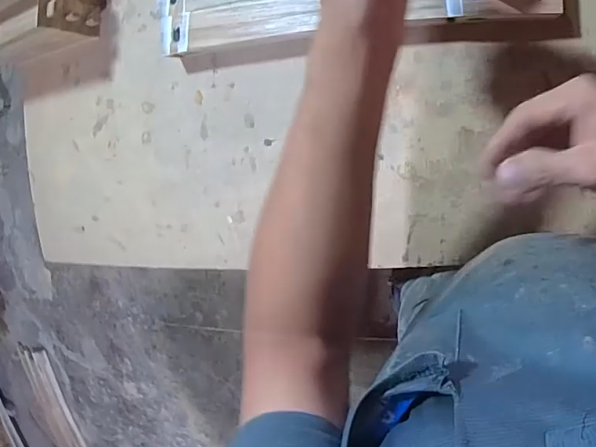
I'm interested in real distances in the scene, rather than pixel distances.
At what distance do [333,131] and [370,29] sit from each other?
0.064 meters

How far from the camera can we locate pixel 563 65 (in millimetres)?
430

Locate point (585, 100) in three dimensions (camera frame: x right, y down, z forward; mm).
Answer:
(175, -77, 253)

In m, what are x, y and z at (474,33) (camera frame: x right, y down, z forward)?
(0.176, -0.201, 0.451)

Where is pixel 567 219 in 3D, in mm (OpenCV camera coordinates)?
(293, -2, 470)

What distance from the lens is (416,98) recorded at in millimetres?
497

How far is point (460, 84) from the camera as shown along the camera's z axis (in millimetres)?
474

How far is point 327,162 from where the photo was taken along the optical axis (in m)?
0.294

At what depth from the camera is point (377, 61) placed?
0.905 ft

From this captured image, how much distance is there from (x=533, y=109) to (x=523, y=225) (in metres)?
0.245

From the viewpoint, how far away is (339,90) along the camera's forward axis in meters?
0.279

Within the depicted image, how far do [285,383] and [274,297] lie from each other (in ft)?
0.191

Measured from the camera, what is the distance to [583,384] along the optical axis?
224mm

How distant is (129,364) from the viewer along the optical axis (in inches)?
76.36

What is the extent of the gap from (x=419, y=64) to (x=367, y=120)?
0.230 meters

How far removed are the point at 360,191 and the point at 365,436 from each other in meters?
0.161

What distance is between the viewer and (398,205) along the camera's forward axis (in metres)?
0.532
